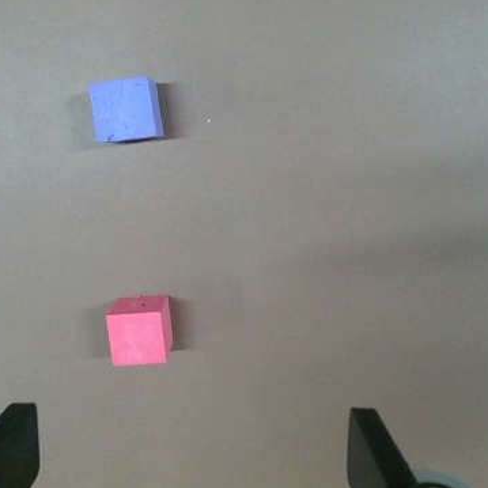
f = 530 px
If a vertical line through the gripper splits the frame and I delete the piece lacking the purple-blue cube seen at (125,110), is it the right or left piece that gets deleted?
right
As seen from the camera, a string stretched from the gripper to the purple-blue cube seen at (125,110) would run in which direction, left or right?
left
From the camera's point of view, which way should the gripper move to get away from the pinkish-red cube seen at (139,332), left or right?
right
